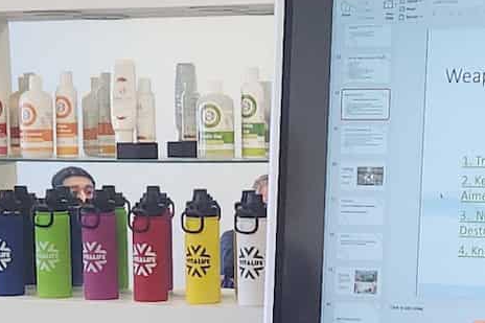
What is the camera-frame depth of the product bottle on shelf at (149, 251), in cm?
291.2
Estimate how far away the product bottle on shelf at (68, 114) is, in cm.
299.0
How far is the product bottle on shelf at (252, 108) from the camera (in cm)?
283.4
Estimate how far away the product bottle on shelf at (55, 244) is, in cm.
299.2
